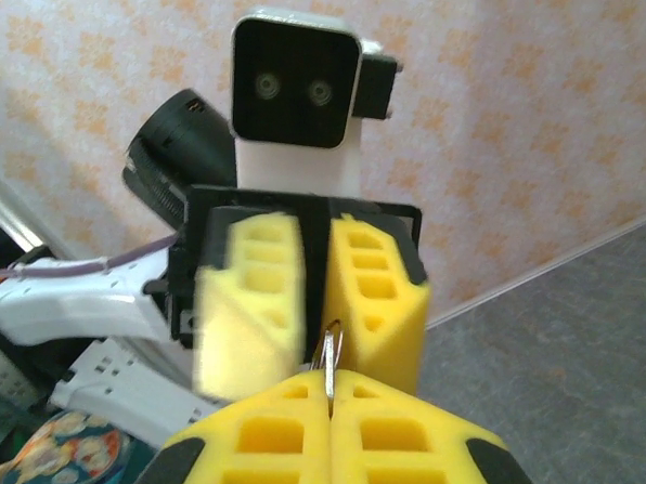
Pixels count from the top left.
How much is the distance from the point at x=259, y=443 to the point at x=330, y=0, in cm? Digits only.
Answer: 58.7
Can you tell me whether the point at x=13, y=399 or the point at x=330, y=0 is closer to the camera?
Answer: point at x=13, y=399
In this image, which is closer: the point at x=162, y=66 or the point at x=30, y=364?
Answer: point at x=30, y=364
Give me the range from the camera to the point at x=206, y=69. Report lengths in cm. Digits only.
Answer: 58.2
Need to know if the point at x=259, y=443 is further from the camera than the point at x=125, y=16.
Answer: No.
